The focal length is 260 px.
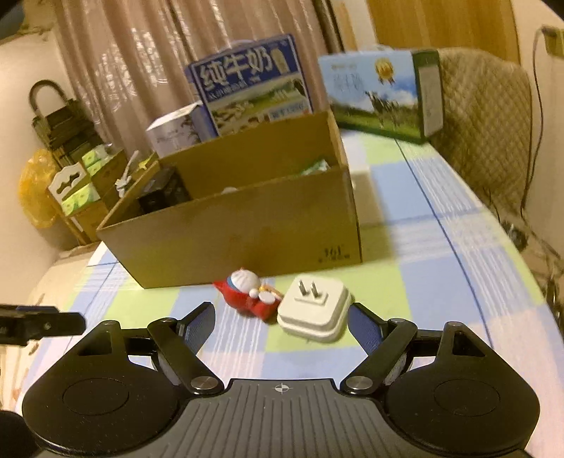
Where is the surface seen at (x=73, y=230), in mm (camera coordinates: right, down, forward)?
(-1231, -77, 1205)

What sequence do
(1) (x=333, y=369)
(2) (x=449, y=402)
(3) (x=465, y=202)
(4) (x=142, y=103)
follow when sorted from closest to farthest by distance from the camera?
(2) (x=449, y=402), (1) (x=333, y=369), (3) (x=465, y=202), (4) (x=142, y=103)

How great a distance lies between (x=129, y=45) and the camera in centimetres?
112.7

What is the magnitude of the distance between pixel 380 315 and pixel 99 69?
7.003ft

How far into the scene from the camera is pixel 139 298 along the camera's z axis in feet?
1.204

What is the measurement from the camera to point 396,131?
498 mm

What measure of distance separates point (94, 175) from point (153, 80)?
77.0cm

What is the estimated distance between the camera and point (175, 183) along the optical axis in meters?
0.382

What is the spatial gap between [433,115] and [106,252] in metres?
0.798

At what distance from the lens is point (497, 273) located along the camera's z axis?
0.220 meters

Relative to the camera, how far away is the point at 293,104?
50.9cm

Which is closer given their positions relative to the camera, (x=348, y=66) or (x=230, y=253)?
(x=230, y=253)

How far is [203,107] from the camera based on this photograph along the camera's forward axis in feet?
1.463

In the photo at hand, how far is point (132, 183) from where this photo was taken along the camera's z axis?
1163 millimetres

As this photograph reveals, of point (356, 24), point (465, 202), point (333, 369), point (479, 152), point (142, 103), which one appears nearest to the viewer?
point (333, 369)

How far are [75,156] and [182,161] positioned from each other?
168.8 centimetres

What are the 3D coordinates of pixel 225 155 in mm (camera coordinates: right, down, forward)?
(-98, -154, 437)

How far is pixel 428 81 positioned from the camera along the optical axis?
0.395 m

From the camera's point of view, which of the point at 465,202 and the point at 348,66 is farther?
the point at 348,66

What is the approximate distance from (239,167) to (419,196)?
306 mm

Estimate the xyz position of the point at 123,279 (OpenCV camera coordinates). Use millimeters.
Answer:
(-288, 64, 418)

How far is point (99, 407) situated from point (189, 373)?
2.7 cm

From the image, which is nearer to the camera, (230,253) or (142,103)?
(230,253)
